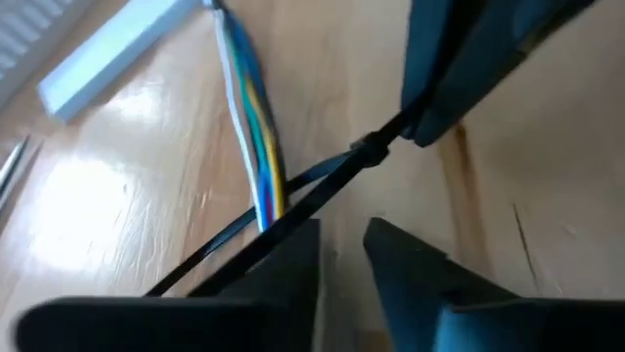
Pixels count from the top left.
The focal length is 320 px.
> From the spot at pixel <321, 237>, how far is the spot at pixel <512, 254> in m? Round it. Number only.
0.06
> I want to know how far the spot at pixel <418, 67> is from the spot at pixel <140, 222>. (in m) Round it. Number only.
0.13
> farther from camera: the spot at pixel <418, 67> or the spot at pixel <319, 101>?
spot at pixel <319, 101>
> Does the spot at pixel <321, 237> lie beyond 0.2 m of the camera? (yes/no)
no
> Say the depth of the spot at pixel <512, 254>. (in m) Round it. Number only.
0.09
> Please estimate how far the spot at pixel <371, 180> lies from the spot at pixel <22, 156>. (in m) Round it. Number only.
0.22
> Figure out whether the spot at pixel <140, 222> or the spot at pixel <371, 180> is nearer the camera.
spot at pixel <371, 180>
